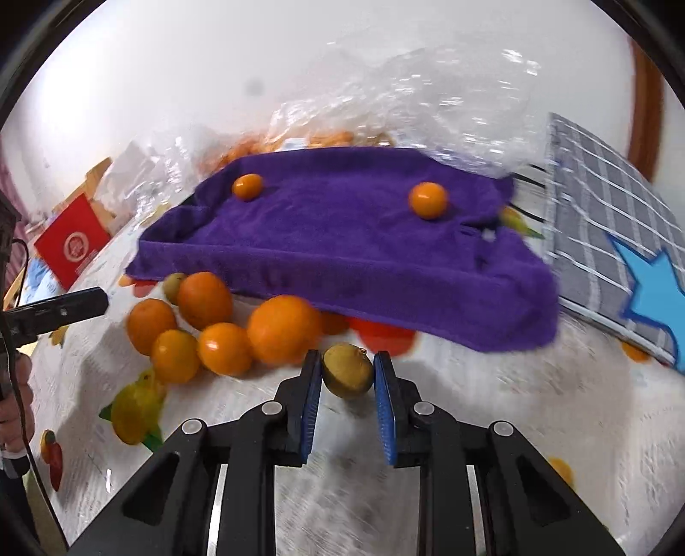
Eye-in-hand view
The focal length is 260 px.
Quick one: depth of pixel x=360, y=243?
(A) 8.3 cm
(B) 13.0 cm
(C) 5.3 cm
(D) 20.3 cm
(D)
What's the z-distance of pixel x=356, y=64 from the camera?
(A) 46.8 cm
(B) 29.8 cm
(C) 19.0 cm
(B)
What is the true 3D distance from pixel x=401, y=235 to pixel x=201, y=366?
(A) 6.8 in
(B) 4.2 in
(A)
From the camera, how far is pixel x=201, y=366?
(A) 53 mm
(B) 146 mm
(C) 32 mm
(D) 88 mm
(B)
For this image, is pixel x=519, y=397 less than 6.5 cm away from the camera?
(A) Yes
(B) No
(B)
